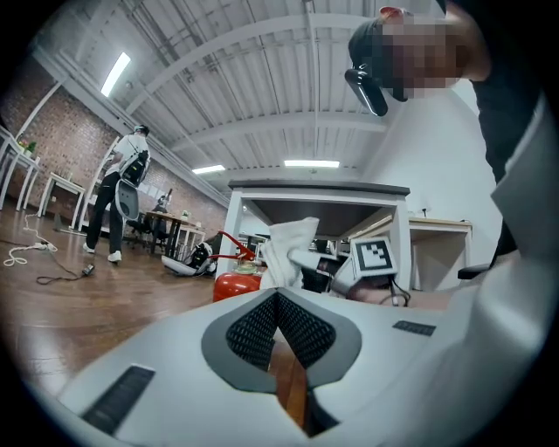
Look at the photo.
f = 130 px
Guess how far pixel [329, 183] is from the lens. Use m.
0.49 m
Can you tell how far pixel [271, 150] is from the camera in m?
3.27 m
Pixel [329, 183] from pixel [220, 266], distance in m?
0.56 m
